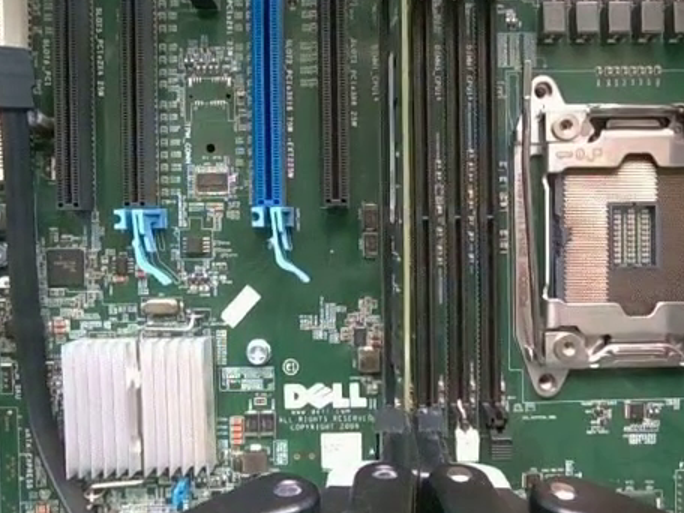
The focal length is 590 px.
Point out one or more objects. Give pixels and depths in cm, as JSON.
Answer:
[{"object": "empty CPU socket", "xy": [632, 234], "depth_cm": 18.4}]

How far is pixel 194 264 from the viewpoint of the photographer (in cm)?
19.0

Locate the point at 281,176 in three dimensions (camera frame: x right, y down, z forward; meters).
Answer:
(-0.019, -0.025, 0.182)

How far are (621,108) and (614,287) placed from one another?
0.057 meters

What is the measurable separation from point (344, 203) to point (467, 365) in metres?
0.064

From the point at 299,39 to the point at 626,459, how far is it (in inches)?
6.77

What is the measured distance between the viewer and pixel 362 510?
0.314 ft

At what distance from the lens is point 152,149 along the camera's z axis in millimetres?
187

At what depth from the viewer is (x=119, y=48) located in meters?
0.186

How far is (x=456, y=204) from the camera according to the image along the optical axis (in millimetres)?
185

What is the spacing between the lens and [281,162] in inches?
7.17

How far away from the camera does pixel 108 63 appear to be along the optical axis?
0.615 feet

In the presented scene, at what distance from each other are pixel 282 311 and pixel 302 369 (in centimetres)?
2.0

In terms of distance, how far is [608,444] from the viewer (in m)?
0.190

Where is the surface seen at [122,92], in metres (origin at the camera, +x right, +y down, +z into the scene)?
(-0.068, -0.051, 0.184)
